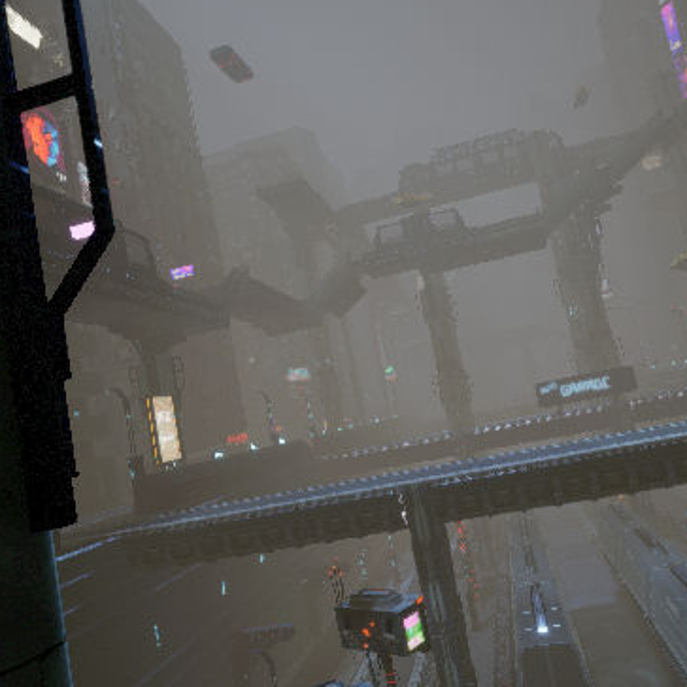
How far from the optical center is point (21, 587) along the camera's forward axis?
343cm

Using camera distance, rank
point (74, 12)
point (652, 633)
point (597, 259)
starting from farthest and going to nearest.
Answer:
point (597, 259)
point (652, 633)
point (74, 12)

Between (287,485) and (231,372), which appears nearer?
(287,485)

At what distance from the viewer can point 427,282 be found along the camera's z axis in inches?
2465

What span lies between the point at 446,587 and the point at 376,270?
41433 mm

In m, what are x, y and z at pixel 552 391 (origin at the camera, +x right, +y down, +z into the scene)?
(17.13, 3.98, 48.04)

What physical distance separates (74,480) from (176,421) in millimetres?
9653

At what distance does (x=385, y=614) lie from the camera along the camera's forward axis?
669 inches

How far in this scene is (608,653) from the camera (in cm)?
3344

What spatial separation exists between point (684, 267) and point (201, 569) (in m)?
48.4

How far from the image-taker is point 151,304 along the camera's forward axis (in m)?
34.7

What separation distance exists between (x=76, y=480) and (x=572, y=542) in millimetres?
45322

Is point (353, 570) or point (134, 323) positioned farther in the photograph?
point (353, 570)

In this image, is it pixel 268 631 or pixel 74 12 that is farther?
pixel 268 631

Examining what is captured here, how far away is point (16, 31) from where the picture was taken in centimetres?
4405

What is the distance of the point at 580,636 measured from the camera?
1437 inches

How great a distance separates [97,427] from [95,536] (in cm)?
1900

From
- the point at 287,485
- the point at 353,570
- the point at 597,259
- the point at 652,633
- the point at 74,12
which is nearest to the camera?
the point at 74,12

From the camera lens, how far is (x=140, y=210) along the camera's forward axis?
53.8 metres

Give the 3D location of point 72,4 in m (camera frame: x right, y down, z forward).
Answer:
(-1.58, -1.99, 3.73)

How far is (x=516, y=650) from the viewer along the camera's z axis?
34120 mm

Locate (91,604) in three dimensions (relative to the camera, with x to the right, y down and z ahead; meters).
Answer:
(-9.50, 10.01, 23.55)

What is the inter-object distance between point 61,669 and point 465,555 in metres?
43.0
